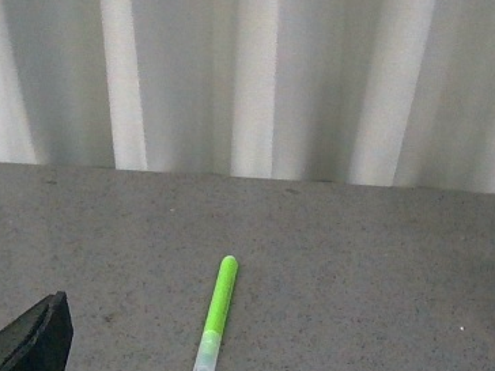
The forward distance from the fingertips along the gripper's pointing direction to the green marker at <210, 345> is 22.9 cm.
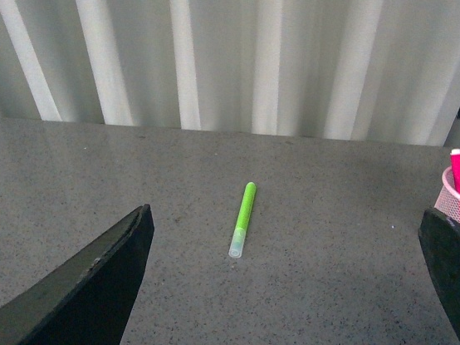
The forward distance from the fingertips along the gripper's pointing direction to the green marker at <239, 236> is 23.1 cm.
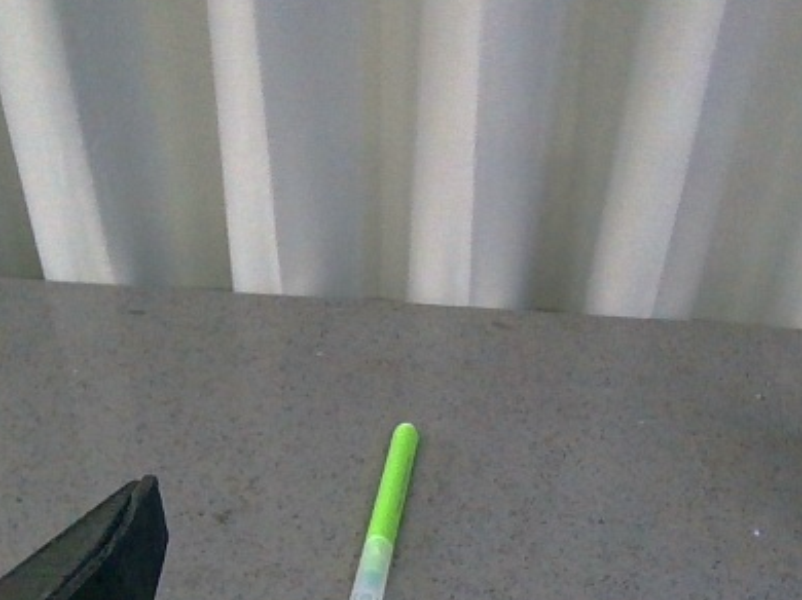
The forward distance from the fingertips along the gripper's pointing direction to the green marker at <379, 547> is 23.4 cm.
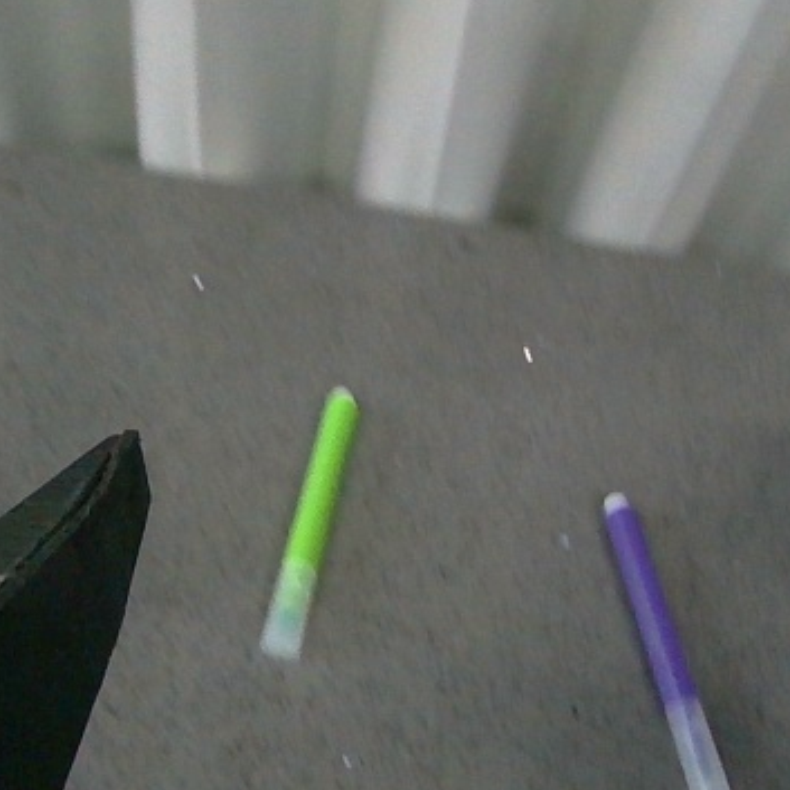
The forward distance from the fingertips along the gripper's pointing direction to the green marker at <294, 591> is 18.5 cm.
